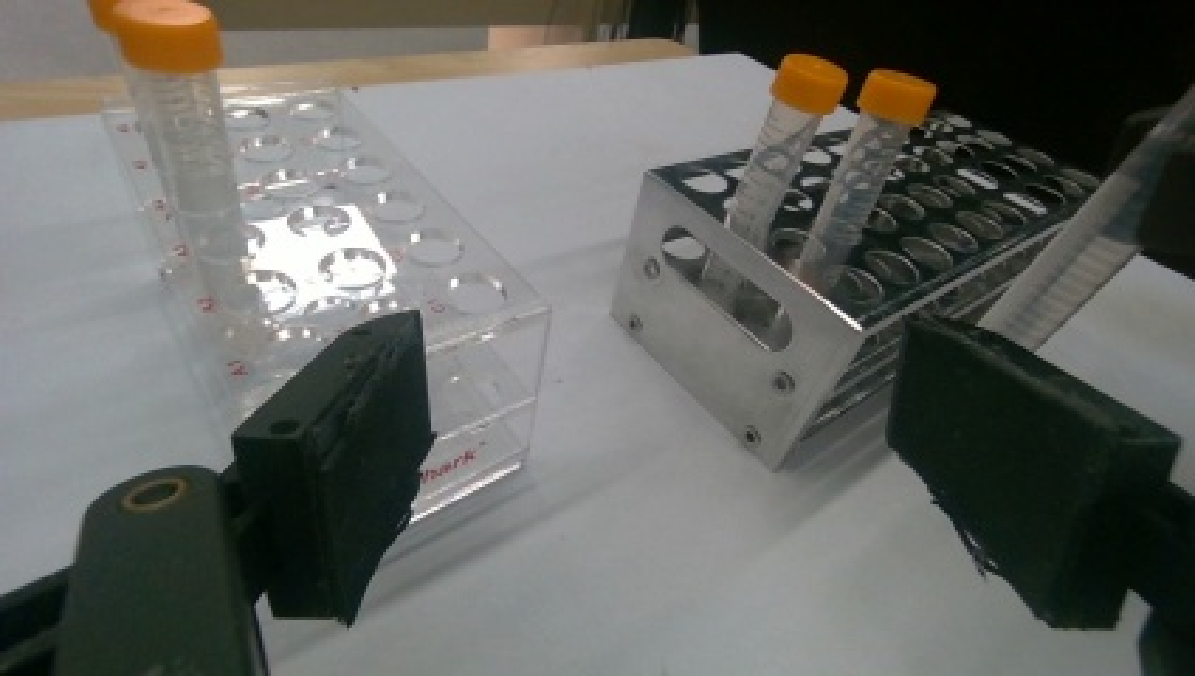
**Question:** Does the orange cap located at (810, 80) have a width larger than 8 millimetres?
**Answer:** Yes

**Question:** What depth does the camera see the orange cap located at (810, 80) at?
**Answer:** About 181 millimetres

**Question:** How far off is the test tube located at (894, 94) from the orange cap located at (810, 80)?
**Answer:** About 28 millimetres

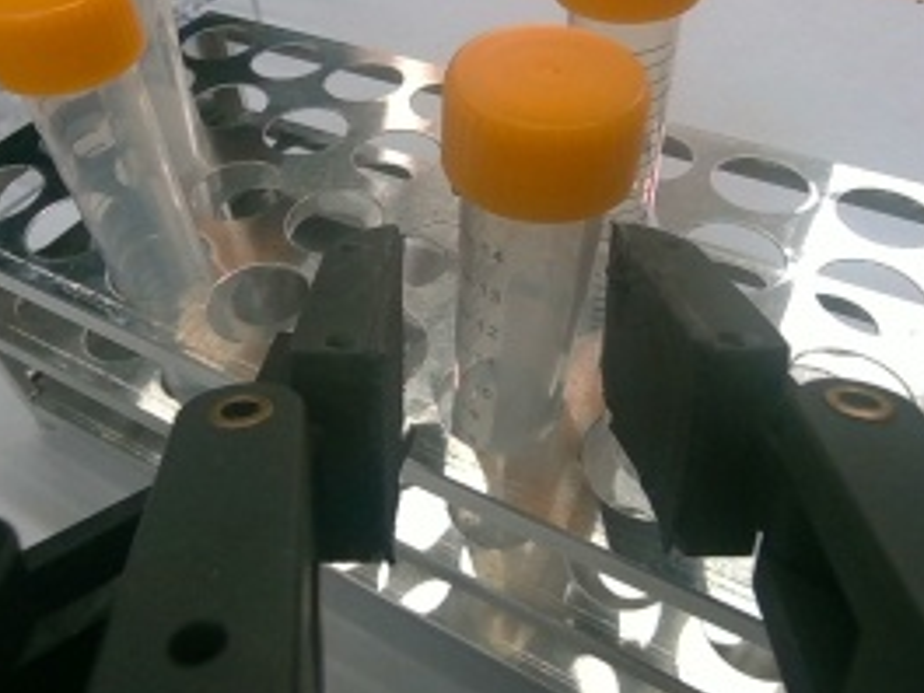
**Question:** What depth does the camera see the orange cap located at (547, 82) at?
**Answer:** About 67 millimetres

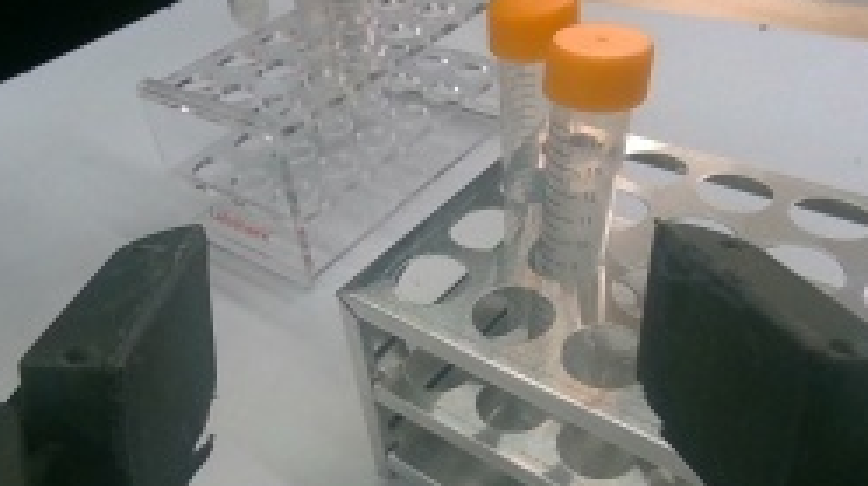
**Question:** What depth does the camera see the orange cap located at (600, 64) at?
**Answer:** About 146 millimetres

